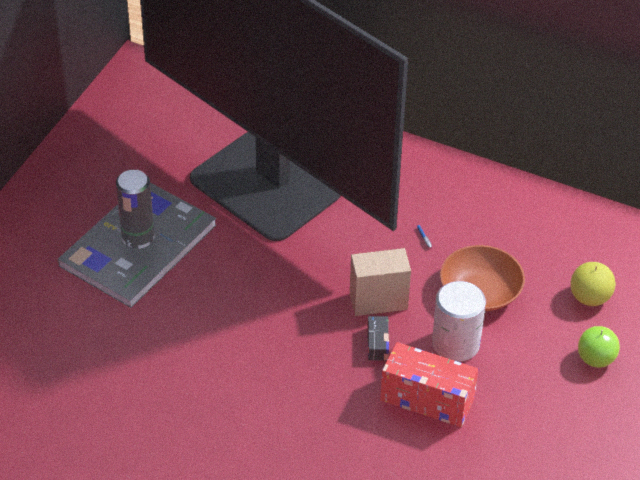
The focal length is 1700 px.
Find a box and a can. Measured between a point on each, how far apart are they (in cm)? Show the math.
Box: at (428, 384), depth ≈ 247.7 cm
Can: at (135, 209), depth ≈ 265.2 cm
Difference across the image ≈ 51.5 cm
Depth difference = 265.2 - 247.7 = 17.5 cm
Total distance = √(difference across the image² + depth difference²) = √(51.5² + 17.5²) = 54.4 cm
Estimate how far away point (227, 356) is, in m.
2.60
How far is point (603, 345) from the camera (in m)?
2.56
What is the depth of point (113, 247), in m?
2.73
